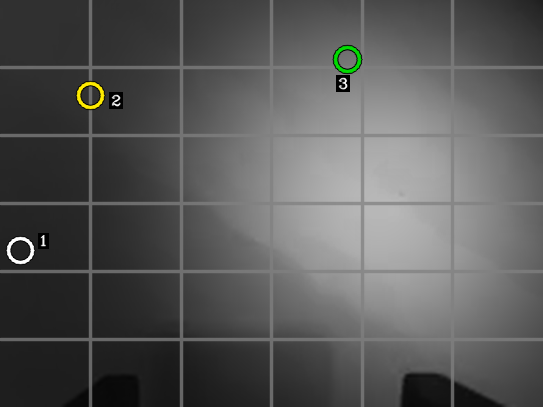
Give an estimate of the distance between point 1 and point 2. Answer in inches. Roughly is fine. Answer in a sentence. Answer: Measured in 3D, the distance from point 1 to point 2 is 1 inch.
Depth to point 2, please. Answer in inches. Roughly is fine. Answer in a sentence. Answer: The camera's distance to point 2 comes out to 5 inches.
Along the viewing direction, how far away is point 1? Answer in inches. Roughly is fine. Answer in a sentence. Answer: The distance between the lens and point 1 is 5 inches.
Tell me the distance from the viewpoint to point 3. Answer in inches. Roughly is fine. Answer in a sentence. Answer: The distance between the lens and point 3 is 6 inches.
